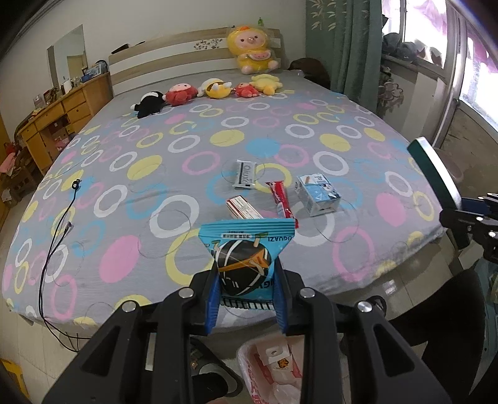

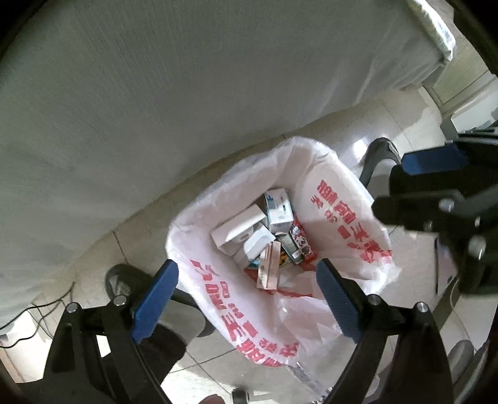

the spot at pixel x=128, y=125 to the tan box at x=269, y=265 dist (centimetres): 33
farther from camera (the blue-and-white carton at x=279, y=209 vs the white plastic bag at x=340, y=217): blue-and-white carton
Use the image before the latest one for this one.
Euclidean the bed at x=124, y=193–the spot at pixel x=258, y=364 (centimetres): 66
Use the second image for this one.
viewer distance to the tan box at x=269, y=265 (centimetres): 35
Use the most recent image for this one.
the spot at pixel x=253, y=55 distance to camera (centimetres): 8
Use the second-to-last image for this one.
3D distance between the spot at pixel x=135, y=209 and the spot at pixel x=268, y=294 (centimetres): 39
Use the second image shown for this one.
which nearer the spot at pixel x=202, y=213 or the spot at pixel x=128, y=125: spot at pixel x=128, y=125
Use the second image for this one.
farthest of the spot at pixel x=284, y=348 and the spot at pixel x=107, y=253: spot at pixel x=107, y=253
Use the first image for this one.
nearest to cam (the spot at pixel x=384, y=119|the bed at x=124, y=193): bed at x=124, y=193
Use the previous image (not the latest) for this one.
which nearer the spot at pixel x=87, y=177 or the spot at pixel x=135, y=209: spot at pixel x=135, y=209
